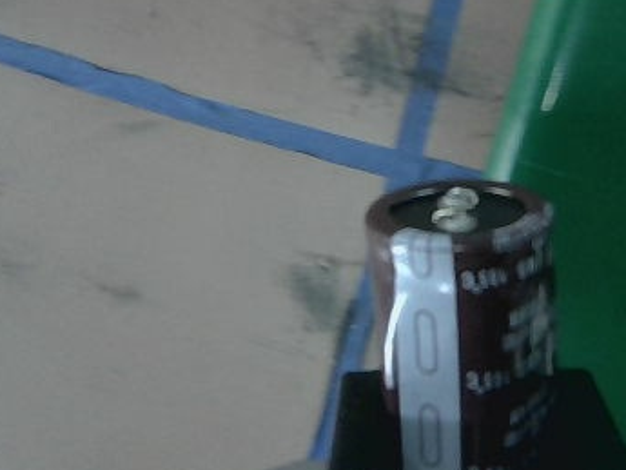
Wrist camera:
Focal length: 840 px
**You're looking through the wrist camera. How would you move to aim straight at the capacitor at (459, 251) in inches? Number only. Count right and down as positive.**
-0.1, -1.7

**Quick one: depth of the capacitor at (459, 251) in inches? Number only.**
4.7

